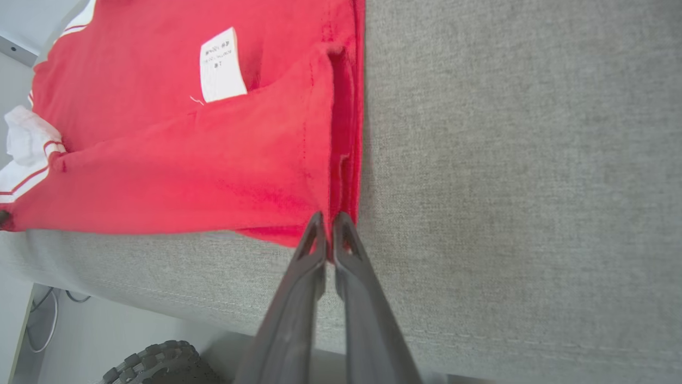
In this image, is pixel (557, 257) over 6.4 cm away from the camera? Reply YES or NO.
YES

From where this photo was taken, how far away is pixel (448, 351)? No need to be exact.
about 12 cm

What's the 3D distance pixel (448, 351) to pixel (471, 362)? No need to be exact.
about 1 cm

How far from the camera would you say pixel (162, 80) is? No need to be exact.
about 19 cm

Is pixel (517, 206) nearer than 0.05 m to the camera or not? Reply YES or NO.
NO

